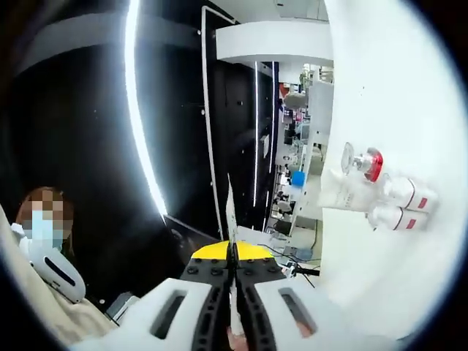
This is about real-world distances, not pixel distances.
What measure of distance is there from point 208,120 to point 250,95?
6.320 ft

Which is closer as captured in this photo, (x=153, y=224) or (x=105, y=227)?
(x=105, y=227)

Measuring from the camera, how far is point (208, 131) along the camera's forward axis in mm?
2808

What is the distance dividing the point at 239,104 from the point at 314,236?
3.629m

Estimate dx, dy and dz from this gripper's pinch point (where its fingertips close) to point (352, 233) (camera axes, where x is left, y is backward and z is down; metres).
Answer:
(-0.349, -0.206, 0.122)

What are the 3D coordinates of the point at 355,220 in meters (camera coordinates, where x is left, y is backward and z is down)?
(-0.371, -0.340, 0.138)

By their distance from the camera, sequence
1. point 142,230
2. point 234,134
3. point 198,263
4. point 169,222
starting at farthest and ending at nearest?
point 234,134, point 142,230, point 169,222, point 198,263

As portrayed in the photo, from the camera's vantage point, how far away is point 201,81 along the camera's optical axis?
7.803 feet

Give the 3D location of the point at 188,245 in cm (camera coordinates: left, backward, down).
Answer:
(22.9, -70.7, 36.6)

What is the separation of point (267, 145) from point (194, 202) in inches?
135.48

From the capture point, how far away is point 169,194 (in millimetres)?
2391

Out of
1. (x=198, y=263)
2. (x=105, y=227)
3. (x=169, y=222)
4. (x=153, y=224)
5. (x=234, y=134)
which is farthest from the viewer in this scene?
(x=234, y=134)

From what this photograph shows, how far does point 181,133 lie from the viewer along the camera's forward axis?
233.0 centimetres

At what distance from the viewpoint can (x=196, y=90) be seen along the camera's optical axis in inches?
92.51

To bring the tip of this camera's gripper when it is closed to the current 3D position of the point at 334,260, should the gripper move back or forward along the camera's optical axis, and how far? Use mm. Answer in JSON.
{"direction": "forward", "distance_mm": 274}

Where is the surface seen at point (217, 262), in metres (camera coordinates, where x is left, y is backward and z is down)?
(0.008, -0.075, 0.048)

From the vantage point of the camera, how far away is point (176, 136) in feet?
7.409

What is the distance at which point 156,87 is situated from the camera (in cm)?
170.7

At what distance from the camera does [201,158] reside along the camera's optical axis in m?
2.872

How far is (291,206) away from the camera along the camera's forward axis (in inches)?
151.07

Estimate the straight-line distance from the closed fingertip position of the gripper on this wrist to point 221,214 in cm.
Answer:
383.8

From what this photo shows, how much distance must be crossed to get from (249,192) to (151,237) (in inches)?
132.07

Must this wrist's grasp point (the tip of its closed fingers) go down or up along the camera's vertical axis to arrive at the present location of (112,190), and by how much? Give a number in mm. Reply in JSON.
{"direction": "down", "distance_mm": 144}

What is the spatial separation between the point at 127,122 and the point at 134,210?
1.199 m

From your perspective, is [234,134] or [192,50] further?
[234,134]

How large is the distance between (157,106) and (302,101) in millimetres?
3284

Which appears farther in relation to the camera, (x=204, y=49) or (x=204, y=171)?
(x=204, y=171)
